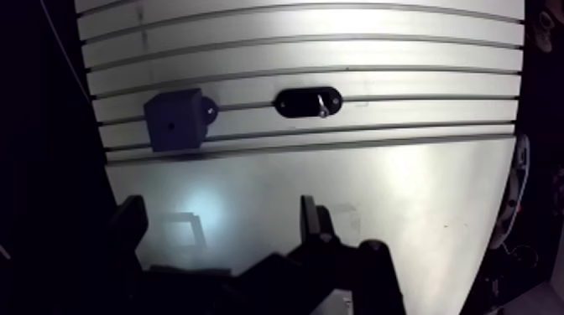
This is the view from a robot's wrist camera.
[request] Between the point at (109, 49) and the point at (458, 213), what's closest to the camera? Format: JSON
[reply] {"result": "point at (109, 49)"}
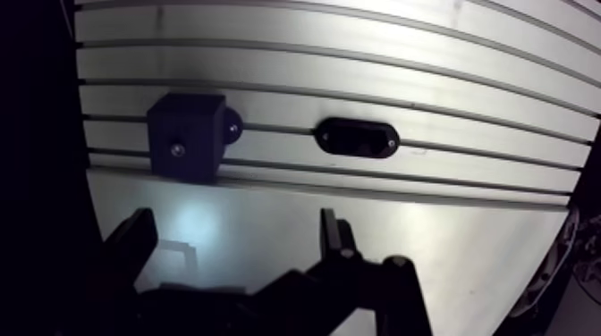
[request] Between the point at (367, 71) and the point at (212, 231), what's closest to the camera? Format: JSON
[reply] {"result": "point at (367, 71)"}
